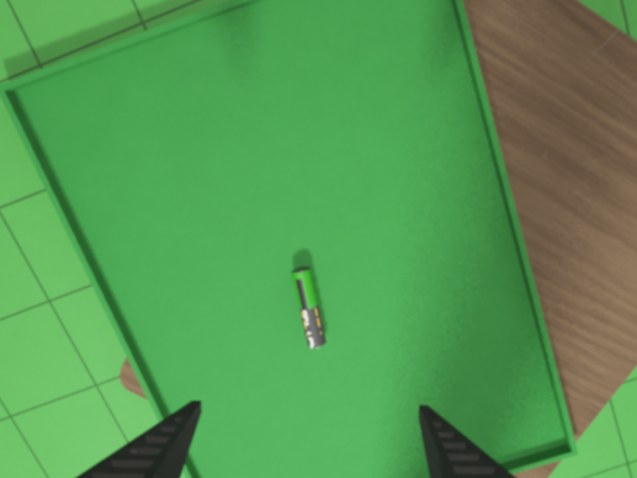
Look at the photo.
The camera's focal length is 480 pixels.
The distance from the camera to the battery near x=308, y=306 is 10.1 inches.
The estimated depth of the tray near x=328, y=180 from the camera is 9.9 inches.
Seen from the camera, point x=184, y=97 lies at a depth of 9.5 inches.
